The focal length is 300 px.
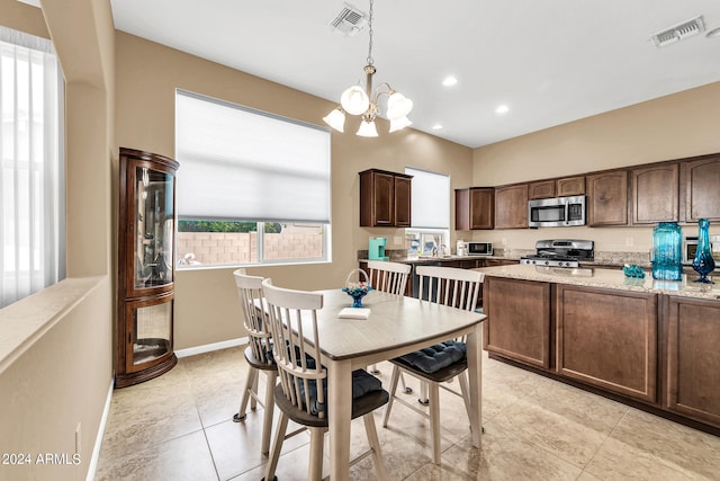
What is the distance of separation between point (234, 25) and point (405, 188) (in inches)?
117

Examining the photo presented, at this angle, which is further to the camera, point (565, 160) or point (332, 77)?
point (565, 160)

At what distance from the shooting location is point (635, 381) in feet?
7.27

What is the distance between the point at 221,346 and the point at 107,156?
2131mm

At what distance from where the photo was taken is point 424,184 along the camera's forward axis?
18.4 ft

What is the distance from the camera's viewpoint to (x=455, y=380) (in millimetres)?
2746

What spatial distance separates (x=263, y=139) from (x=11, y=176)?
7.21 ft

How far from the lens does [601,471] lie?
1.63m

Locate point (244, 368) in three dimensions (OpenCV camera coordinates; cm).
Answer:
(-109, 121, 286)

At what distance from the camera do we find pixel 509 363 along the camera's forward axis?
9.91ft

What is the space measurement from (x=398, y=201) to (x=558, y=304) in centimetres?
261

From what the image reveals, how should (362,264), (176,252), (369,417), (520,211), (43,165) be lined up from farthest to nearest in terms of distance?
1. (520,211)
2. (362,264)
3. (176,252)
4. (43,165)
5. (369,417)

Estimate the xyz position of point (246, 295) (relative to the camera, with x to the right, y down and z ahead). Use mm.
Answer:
(-652, 318, 1743)

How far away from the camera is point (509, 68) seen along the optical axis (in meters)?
3.42

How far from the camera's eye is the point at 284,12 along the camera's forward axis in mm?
2588

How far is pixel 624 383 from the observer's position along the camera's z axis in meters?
2.26

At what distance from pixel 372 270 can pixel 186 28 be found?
326 cm

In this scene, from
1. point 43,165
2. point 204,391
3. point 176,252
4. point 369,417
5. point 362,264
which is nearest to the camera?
point 369,417

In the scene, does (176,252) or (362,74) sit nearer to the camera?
(176,252)

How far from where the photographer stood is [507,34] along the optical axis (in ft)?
9.36

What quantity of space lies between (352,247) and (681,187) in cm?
425

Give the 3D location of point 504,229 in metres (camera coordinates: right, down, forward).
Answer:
(2.79, -0.22, 5.84)

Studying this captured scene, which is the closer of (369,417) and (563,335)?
(369,417)
